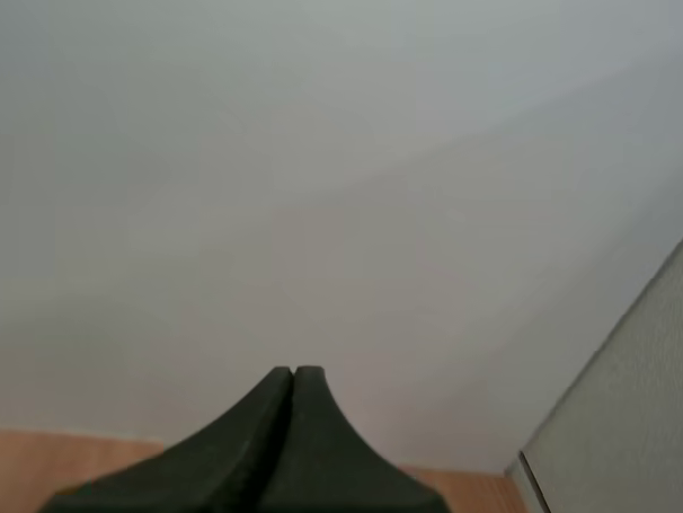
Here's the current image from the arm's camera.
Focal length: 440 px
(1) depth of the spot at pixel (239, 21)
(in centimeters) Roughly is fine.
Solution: 29 cm
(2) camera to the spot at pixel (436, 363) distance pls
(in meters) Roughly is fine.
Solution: 0.49 m
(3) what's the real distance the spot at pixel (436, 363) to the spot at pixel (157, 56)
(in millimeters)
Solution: 394 mm
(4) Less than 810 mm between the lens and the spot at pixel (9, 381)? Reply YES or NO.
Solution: YES
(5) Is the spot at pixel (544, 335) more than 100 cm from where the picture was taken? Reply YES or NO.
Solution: NO
